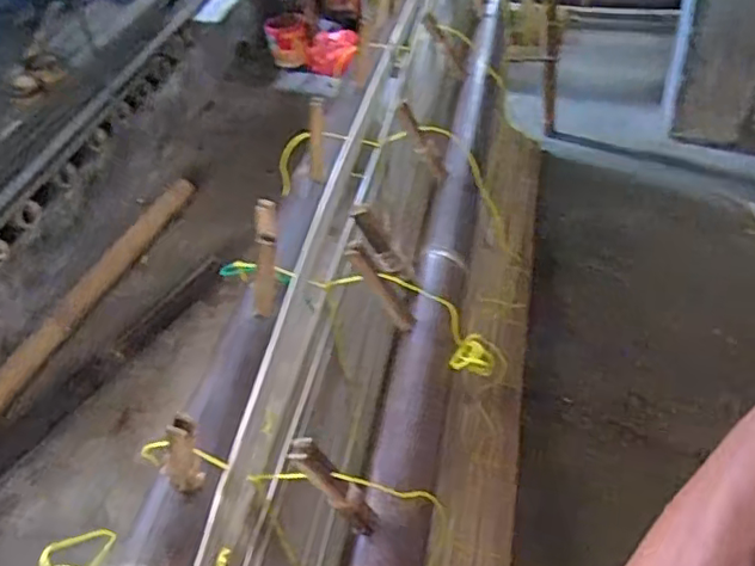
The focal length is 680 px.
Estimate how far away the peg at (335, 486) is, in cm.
37.5
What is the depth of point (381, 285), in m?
0.478
